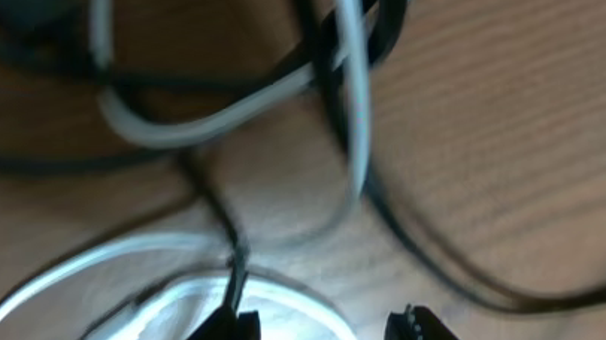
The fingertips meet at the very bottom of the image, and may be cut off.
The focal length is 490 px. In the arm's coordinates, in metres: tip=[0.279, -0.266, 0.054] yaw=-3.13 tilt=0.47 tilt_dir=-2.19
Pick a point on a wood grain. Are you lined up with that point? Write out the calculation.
Wood grain: pixel (587, 78)
Going straight down, the gripper lands at: (265, 252)
Offset right in the picture ≈ 0.121 m
Offset up in the picture ≈ 0.060 m
Picture right, in the arm's axes = (cos(yaw), sin(yaw)) = (cos(-3.13), sin(-3.13)) = (-1.000, -0.012)
Picture up, in the arm's axes = (-sin(yaw), cos(yaw)) = (0.012, -1.000)
Move = offset right × picture right + offset up × picture up = 0.121 × (-1.000, -0.012) + 0.060 × (0.012, -1.000) = (-0.120, -0.061) m
Goal = tip + move = (0.279, -0.266) + (-0.120, -0.061) = (0.159, -0.327) m
Length of the move = √((-0.120)² + (-0.061)²) = 0.135 m
Lined up (within 0.02 m)? 0.135 ≥ 0.02, so no
